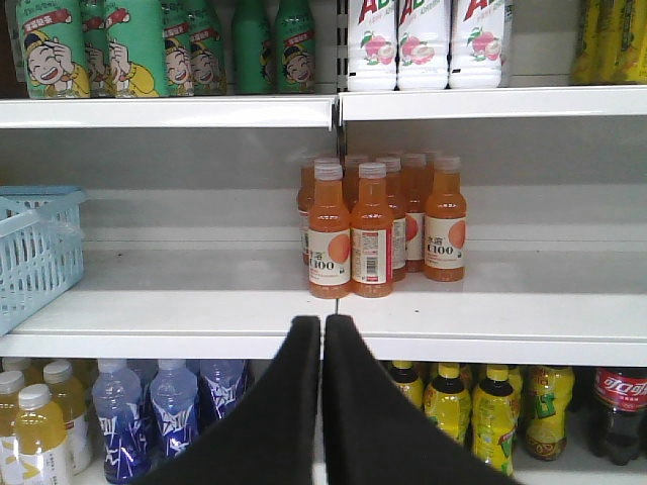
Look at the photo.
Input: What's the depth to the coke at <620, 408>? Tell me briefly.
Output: The depth at the coke at <620, 408> is 77.9 centimeters.
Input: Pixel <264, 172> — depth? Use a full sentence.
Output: From the viewpoint of this photo, pixel <264, 172> is 93.7 centimeters away.
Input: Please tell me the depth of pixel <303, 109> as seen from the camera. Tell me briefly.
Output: The camera is separated from pixel <303, 109> by 55.5 centimeters.
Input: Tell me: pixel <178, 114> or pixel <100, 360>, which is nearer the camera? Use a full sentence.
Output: In this photo, of pixel <178, 114> and pixel <100, 360>, the one closer to the camera is pixel <178, 114>.
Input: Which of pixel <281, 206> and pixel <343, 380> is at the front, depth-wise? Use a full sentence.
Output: Looking at pixel <281, 206> and pixel <343, 380>, the camera sits closer to pixel <343, 380>.
